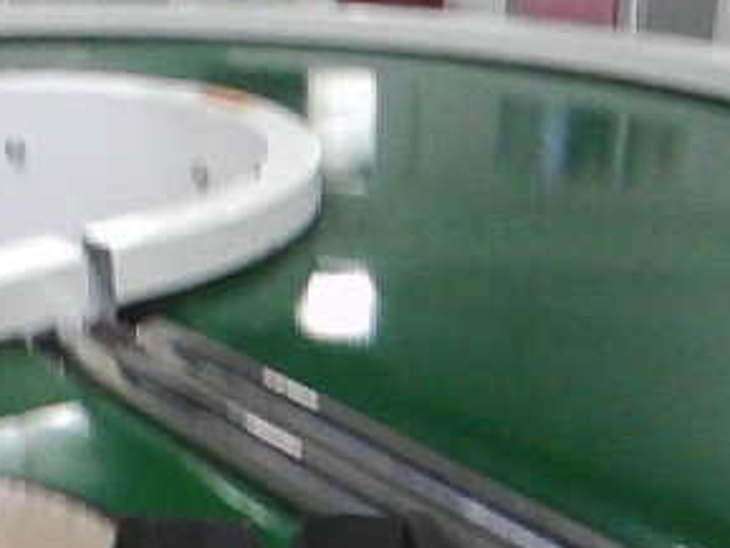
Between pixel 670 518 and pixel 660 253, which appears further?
pixel 660 253

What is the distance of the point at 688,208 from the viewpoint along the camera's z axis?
882 millimetres

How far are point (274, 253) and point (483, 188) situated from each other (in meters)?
0.208

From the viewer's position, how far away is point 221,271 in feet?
2.453

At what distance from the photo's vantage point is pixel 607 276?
748mm

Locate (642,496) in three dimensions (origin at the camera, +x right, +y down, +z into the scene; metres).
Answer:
(0.108, 0.088, 0.502)

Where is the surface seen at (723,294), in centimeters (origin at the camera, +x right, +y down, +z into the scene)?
(20.1, 1.2, 72.4)

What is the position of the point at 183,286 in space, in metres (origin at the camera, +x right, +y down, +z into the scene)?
(-0.106, 0.008, 0.724)

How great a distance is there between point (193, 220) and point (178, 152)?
1.110ft

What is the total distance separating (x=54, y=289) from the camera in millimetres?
645

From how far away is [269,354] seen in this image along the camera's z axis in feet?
2.081

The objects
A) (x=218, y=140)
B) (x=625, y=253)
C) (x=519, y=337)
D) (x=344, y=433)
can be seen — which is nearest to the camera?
(x=344, y=433)

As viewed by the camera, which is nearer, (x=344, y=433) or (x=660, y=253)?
(x=344, y=433)

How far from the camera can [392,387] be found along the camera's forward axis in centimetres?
59.7

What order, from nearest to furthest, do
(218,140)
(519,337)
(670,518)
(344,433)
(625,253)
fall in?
(670,518) → (344,433) → (519,337) → (625,253) → (218,140)

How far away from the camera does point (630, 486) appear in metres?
0.508

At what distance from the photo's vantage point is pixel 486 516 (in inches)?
19.01

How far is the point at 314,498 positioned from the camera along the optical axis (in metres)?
0.494

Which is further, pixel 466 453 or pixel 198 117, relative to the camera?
pixel 198 117

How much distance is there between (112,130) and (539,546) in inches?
27.82

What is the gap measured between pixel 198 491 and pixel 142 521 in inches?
15.59

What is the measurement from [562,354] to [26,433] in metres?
0.268

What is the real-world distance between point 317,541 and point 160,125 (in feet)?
3.165
